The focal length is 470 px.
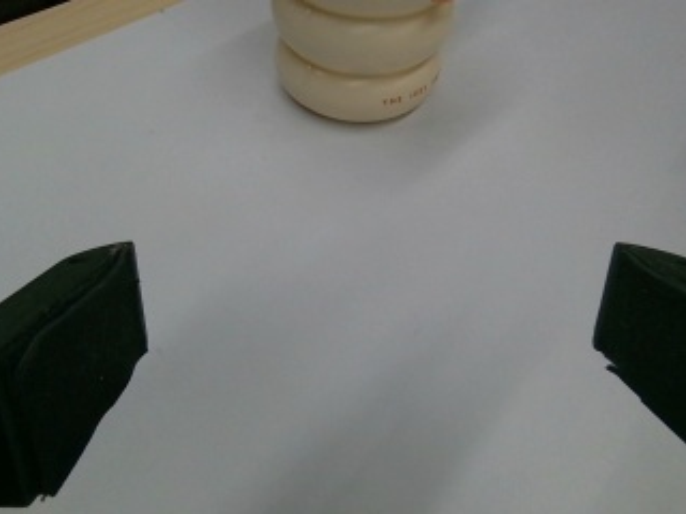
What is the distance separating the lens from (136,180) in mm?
246

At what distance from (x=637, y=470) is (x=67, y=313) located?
0.670 ft

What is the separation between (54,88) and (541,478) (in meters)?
0.335

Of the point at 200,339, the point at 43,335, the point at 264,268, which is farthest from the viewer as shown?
the point at 264,268

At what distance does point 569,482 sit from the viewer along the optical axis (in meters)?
0.175

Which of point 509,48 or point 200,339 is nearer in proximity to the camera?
point 200,339

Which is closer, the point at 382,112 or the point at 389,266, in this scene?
the point at 389,266

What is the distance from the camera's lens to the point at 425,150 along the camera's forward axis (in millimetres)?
273

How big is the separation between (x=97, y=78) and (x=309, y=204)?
0.171 meters

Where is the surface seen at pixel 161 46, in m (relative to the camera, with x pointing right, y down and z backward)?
(-0.125, -0.145, -0.317)

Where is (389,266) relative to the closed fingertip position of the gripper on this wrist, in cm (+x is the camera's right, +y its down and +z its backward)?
(1.4, -0.3, -11.2)

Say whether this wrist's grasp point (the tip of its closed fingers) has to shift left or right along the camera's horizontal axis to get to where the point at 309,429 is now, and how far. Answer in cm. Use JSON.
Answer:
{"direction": "left", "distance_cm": 2.1}

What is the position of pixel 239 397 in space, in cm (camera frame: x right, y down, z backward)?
(-4.2, 5.6, -18.5)

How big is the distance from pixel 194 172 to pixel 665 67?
1.117 feet

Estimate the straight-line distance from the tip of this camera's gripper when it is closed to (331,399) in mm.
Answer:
90

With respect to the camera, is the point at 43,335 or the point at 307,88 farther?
the point at 307,88

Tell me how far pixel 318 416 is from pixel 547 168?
0.193 metres

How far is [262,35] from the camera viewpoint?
1.084 ft

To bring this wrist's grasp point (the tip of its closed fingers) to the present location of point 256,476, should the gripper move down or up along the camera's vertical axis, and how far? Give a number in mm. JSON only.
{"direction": "down", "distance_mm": 73}

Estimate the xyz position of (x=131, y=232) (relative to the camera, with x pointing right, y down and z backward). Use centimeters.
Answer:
(-10.4, -1.2, -22.7)

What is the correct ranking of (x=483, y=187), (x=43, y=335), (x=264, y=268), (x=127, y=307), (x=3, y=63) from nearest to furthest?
(x=43, y=335) → (x=127, y=307) → (x=264, y=268) → (x=483, y=187) → (x=3, y=63)

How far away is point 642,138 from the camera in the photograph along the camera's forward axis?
0.958ft

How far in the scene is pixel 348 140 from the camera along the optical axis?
0.274 meters

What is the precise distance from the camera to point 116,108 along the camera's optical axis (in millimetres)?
278

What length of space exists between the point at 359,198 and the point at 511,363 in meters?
0.111

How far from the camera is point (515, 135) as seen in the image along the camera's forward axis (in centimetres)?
28.5

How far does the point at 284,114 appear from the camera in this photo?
0.283m
